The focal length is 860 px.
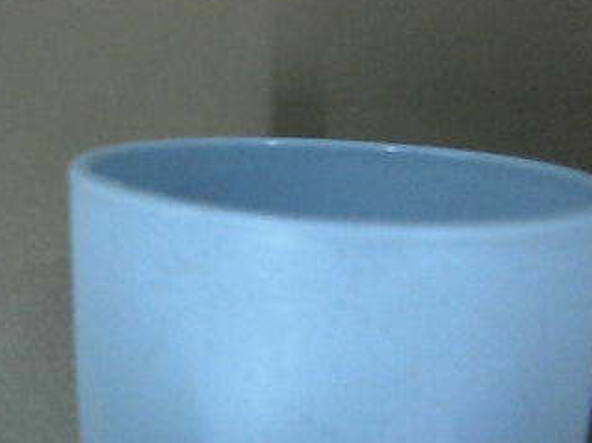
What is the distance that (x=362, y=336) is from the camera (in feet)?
0.352

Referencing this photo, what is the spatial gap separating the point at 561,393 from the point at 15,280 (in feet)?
0.384

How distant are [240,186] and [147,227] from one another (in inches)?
2.26

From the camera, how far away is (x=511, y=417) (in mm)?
118

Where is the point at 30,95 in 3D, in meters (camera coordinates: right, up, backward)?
(-0.057, 0.027, -0.182)

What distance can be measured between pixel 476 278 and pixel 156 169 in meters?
0.082

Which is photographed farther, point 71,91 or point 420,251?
point 71,91

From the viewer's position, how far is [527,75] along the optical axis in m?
0.183

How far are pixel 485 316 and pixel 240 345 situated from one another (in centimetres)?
3.2

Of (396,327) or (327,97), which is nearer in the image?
(396,327)

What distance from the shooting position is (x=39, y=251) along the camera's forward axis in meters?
0.185

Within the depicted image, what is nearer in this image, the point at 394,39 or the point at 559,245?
the point at 559,245

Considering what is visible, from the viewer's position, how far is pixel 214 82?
18.2 centimetres

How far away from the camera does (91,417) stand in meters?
0.123

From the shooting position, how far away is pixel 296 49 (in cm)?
18.2

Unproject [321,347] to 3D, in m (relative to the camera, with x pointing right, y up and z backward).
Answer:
(0.003, -0.015, -0.107)

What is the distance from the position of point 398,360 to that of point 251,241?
0.077 feet

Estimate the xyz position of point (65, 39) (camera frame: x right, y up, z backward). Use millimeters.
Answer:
(-49, 39, -181)

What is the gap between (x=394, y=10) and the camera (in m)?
0.181

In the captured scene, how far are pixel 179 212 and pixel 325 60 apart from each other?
0.078 m

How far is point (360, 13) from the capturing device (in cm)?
18.1
